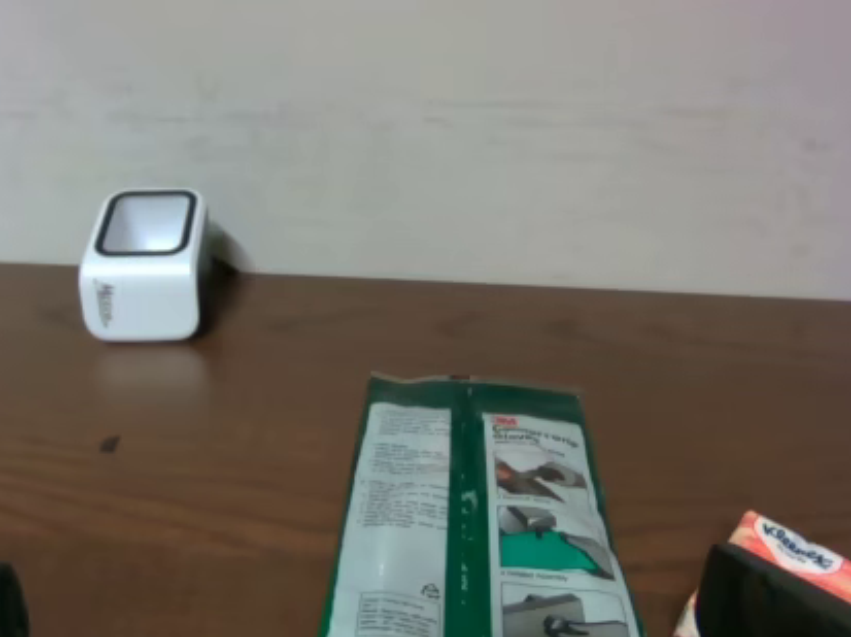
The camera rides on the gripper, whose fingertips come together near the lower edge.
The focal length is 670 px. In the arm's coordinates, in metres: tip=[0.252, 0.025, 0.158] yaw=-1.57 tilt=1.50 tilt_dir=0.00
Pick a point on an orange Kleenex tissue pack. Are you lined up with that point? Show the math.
Orange Kleenex tissue pack: at (837, 570)
Spot straight below the gripper: below the image
Offset right in the image ~ 0.206 m
Offset up in the image ~ 0.142 m
Image right, in the arm's axes = (cos(yaw), sin(yaw)) = (cos(-1.57), sin(-1.57)) = (0.001, -1.000)
Image up, in the arm's axes = (-sin(yaw), cos(yaw)) = (1.000, 0.001)
Move = offset right * image right + offset up * image up = 0.206 * (0.001, -1.000) + 0.142 * (1.000, 0.001) = (0.142, -0.206) m
Target = tip + move = (0.252, 0.025) + (0.142, -0.206) = (0.394, -0.181) m
Length of the move = sqrt(0.142**2 + (-0.206)**2) = 0.250 m
Lined up (within 0.02 m)? 0.250 >= 0.02, so no
